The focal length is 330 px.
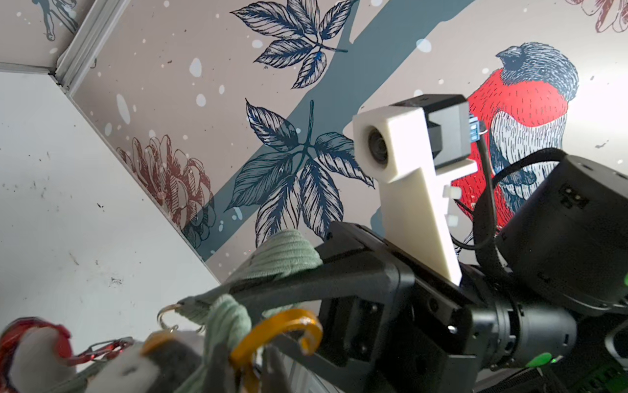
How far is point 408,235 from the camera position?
0.195 metres

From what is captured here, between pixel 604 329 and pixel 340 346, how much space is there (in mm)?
159

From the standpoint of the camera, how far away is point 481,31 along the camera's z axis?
21.84 inches

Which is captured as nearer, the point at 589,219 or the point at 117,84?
the point at 589,219

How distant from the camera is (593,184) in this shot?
0.192 meters

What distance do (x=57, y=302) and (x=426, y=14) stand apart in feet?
2.184

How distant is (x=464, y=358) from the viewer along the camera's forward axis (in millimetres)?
160

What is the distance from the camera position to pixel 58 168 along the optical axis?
484mm

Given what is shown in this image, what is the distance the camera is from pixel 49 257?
39.4 centimetres

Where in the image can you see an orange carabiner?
(277,328)

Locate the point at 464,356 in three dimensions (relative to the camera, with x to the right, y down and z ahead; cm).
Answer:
(6.1, 6.3, 16.1)

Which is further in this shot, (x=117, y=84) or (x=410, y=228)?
(x=117, y=84)

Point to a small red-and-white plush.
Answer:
[29, 360]

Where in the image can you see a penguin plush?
(135, 389)

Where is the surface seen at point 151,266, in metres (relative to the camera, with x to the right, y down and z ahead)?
(-0.281, 0.113, 0.532)

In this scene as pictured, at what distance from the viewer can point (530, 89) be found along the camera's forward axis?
0.570 m

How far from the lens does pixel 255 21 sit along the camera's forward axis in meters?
0.588

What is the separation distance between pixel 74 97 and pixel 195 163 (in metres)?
0.343

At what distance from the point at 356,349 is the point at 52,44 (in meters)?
0.828

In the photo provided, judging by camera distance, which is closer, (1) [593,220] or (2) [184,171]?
(1) [593,220]
